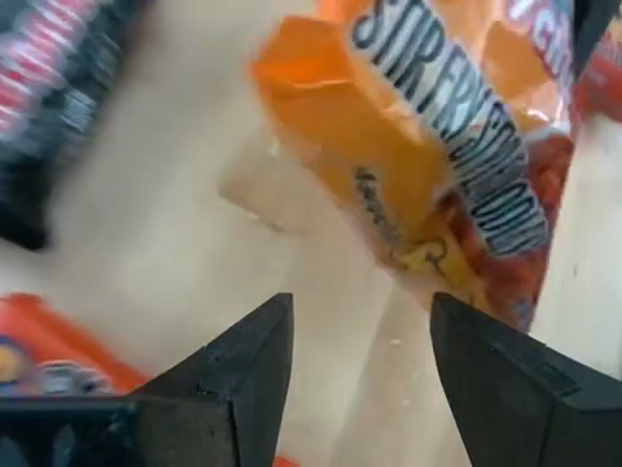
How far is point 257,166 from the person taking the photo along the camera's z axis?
18.8 centimetres

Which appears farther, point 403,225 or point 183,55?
point 183,55

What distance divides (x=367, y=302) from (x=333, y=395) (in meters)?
0.041

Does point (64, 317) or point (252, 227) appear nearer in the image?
point (64, 317)

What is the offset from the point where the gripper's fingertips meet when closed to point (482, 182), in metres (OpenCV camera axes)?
(0.022, -0.031, -0.022)

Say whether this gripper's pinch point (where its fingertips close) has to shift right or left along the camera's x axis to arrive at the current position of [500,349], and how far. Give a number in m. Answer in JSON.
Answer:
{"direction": "right", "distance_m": 0.019}

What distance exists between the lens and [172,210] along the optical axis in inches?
6.75

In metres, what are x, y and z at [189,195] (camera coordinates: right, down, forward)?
(-0.050, -0.016, 0.176)

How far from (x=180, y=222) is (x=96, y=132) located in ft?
0.163

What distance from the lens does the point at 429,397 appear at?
180 mm

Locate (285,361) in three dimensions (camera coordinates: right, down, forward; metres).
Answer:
(-0.005, 0.028, 0.092)

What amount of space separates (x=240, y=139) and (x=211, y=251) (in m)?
0.053

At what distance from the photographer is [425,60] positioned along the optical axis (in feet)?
0.245

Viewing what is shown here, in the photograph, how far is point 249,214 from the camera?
0.180m

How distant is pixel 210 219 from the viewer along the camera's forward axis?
0.574 feet

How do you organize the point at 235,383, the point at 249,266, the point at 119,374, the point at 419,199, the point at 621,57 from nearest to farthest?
the point at 235,383 → the point at 419,199 → the point at 119,374 → the point at 249,266 → the point at 621,57

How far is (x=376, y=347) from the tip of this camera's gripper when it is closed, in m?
0.078

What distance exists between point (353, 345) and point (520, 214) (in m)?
0.103

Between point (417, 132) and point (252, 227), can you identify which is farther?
point (252, 227)

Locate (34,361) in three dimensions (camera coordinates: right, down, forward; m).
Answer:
(-0.077, 0.036, 0.118)

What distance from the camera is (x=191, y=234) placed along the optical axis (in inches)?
6.74

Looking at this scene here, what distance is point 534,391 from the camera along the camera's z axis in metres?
0.060

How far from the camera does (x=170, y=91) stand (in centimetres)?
18.7

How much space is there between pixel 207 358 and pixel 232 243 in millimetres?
107

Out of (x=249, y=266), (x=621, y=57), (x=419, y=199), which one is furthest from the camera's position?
(x=621, y=57)

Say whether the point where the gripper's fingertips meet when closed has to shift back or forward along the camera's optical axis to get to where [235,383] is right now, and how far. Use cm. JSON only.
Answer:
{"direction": "back", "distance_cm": 4.7}

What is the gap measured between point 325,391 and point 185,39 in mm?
169
